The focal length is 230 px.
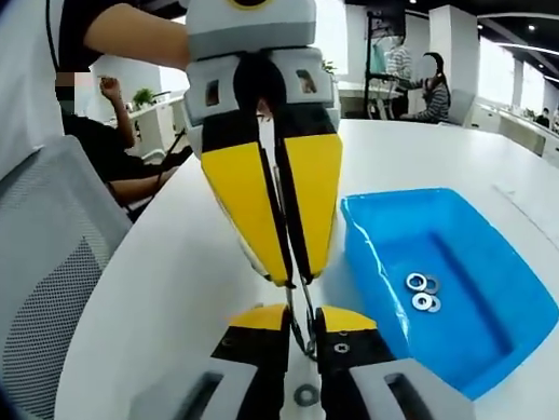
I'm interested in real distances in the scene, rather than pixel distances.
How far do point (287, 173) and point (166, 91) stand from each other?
16.902ft

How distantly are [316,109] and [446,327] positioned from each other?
0.544 ft

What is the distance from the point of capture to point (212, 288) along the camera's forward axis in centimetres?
17.6

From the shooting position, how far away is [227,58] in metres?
0.110

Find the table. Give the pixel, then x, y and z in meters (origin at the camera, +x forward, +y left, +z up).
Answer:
(176, 265), at (0.200, 0.100, -0.053)

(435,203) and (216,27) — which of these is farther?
(435,203)

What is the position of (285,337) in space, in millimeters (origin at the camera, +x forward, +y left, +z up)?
(78, -1, -49)

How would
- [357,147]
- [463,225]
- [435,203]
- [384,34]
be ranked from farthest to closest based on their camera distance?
[384,34], [357,147], [435,203], [463,225]

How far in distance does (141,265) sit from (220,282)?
0.311ft

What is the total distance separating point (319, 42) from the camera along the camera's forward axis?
3326 millimetres

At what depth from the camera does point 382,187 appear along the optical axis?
0.948 ft

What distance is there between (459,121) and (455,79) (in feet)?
7.091

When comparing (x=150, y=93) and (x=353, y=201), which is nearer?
(x=353, y=201)

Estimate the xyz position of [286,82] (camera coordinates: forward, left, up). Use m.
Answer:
(0.098, -0.002, 0.061)

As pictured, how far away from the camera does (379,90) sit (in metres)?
1.773

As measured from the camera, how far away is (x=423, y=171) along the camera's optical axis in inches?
12.79

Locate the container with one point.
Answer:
(499, 301)

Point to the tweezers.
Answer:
(309, 312)

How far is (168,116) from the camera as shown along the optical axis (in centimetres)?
302.9

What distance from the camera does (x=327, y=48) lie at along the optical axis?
3369 millimetres
